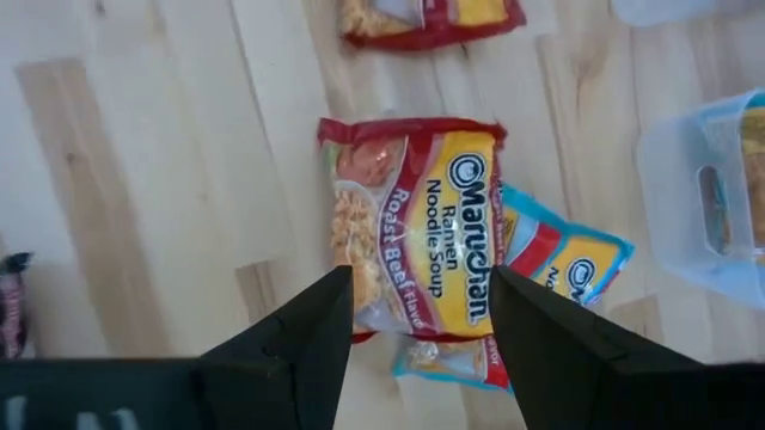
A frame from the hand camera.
The blue-and-yellow packet @ x=574, y=258 left or right of gripper? Return JSON. Answer: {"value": "right"}
Relative position in the image: is the blue-and-yellow packet @ x=574, y=258 right or left of the red-and-yellow Roast Beef Flavor packet @ x=411, y=233? Return JSON. Answer: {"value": "right"}
Does a forward translation of 5.1 centimeters carry the gripper's fingertips past the point level with the red-and-yellow Roast Beef Flavor packet @ x=411, y=233? Return JSON. Answer: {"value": false}
